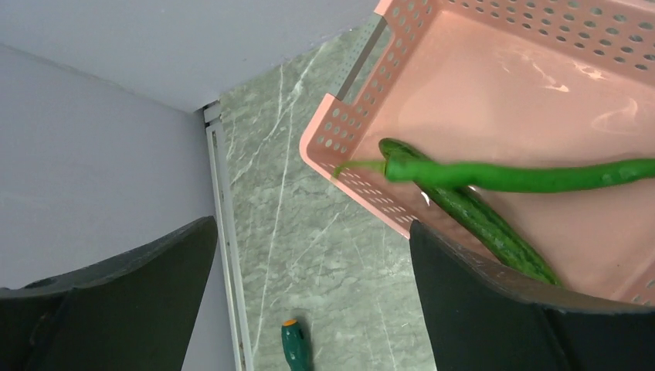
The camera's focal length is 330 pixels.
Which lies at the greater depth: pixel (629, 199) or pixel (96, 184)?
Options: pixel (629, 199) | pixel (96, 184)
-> pixel (96, 184)
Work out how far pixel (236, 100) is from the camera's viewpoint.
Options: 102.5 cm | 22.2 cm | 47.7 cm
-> 47.7 cm
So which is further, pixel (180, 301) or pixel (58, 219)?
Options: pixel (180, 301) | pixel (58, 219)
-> pixel (58, 219)
